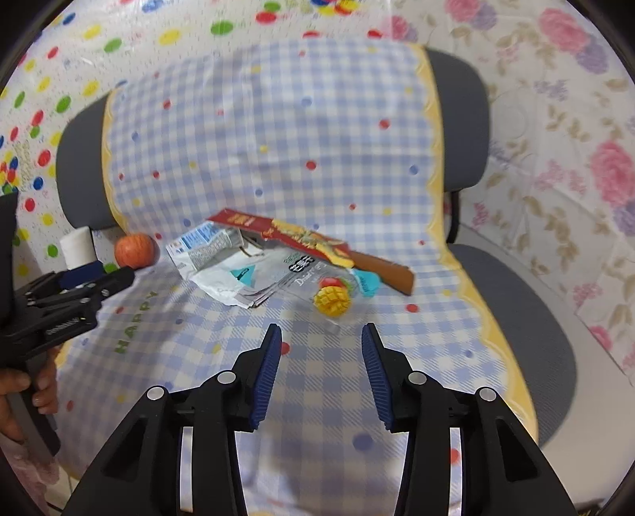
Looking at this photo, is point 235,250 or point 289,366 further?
point 235,250

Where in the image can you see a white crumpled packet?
(226, 278)

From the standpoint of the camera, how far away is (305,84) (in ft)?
0.922

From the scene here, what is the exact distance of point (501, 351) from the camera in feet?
0.629

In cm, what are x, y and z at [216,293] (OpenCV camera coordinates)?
(-12.9, 2.8, 28.3)

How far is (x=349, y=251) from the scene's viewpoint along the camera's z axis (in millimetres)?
343

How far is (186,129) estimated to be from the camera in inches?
10.91

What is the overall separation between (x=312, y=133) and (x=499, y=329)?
1.154ft

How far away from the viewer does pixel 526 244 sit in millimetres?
370

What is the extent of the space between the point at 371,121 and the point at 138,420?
39.3cm

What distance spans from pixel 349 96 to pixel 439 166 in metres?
0.177

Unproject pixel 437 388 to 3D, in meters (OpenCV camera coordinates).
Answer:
(0.039, 0.039, 0.068)

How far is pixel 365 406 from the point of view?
0.171m

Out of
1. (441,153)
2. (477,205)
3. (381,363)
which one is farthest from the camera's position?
(477,205)

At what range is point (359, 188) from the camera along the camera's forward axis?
0.358 metres

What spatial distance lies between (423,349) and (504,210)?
1.328ft

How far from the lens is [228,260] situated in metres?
0.336

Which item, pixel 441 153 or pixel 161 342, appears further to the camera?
pixel 441 153

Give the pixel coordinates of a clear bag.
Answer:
[313,278]
